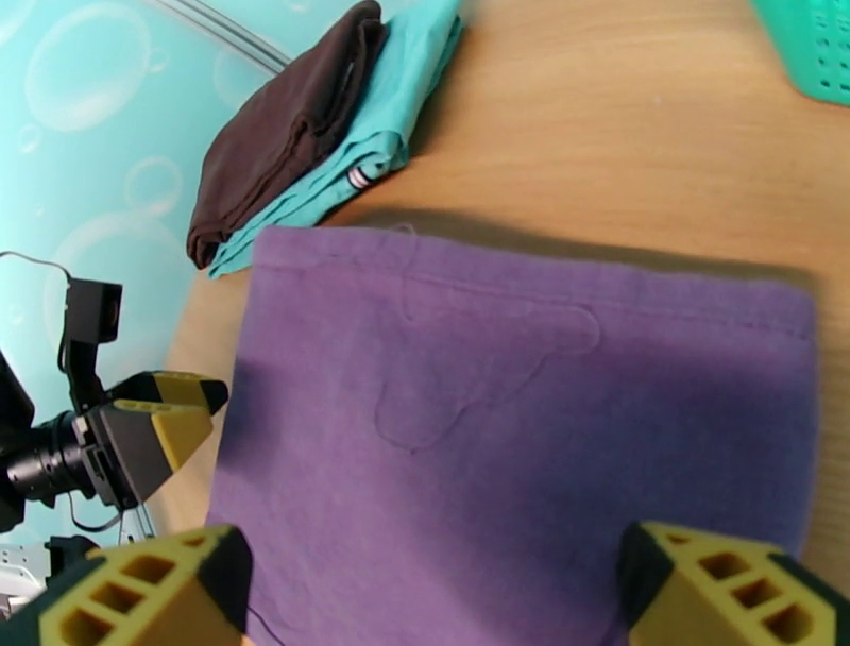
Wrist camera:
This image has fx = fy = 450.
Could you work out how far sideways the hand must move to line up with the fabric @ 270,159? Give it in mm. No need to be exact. Left 147 mm.
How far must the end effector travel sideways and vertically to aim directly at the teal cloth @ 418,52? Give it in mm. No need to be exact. Left 15 mm, up 140 mm.
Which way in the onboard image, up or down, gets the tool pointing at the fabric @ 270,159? Up.
